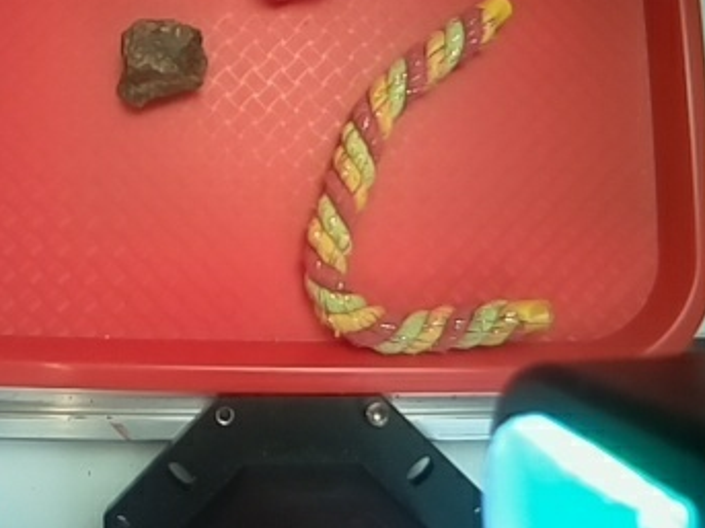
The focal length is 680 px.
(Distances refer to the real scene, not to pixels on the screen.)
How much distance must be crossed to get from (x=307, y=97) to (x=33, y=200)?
0.125m

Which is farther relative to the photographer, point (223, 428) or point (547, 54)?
point (547, 54)

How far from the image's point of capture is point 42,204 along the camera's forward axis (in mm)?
270

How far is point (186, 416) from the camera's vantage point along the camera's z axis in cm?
28.3

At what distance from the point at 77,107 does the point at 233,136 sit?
0.068m

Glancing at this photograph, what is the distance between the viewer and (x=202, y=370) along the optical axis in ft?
0.886

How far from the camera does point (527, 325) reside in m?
0.291

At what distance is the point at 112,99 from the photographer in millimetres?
274

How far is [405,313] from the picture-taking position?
29.7 cm

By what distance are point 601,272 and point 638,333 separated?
3.0 centimetres

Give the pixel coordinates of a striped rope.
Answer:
(340, 202)

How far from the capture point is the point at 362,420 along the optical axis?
0.277m

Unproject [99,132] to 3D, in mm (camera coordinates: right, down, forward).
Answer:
(-106, -55, 274)

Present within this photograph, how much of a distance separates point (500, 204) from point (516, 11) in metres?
0.088

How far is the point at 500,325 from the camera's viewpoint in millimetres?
289

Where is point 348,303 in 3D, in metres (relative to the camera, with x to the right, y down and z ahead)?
(-0.001, 0.016, 0.282)
